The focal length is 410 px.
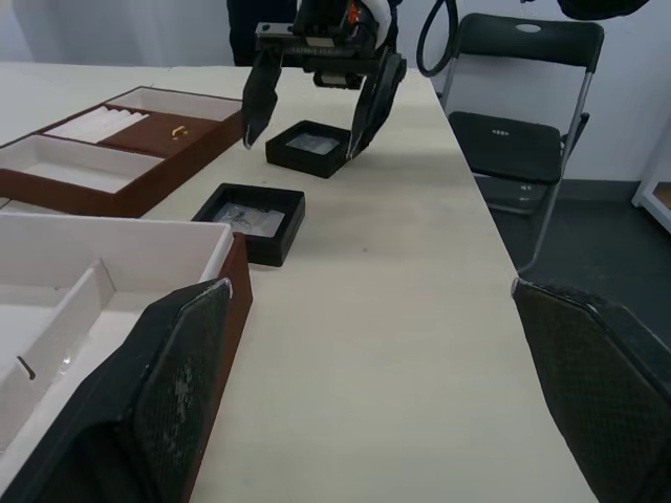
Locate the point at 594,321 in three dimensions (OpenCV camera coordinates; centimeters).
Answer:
(4.5, 1.3, 7.2)

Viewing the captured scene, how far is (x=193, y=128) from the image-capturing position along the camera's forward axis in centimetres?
38.7

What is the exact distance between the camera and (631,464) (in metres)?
0.06

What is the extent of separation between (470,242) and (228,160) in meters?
0.24

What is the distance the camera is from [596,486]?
7.1 cm

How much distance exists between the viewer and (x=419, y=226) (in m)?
0.31

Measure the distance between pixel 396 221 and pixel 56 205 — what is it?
26.5cm

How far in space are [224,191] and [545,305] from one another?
269 mm

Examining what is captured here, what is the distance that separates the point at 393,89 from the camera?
26.9 cm

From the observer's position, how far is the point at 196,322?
7.7cm

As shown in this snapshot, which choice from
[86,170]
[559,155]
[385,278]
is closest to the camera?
[385,278]

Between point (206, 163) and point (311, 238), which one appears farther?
point (206, 163)

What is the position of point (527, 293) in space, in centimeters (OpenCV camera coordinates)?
(4.4, 1.1, 9.5)

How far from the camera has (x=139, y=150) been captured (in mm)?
347

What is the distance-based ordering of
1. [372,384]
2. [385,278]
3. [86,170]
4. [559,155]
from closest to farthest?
[372,384], [385,278], [86,170], [559,155]

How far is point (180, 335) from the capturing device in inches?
2.75

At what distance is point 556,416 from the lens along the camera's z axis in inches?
3.26

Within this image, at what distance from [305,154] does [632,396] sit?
0.33 meters

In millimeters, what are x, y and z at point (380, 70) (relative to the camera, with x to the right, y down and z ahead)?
(28, -113, 264)

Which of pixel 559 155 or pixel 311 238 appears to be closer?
pixel 311 238

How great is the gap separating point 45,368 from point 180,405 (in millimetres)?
171

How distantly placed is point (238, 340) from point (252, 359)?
1.4 cm

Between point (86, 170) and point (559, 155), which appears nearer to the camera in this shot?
point (86, 170)
